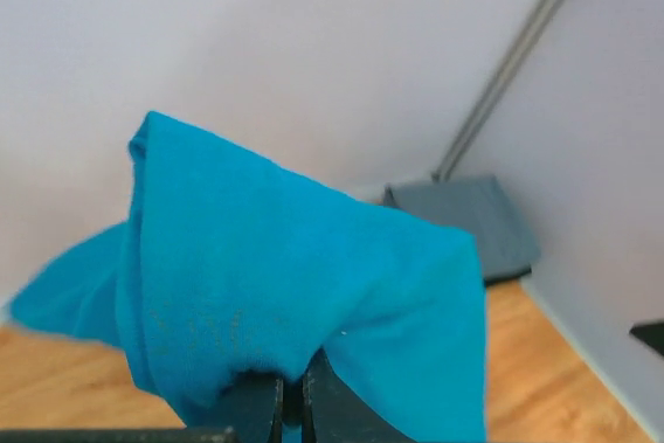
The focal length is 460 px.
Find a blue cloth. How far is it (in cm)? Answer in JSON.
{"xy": [241, 265], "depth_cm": 11.7}
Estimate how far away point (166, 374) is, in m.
0.11
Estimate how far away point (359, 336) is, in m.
0.14
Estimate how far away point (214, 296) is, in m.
0.12
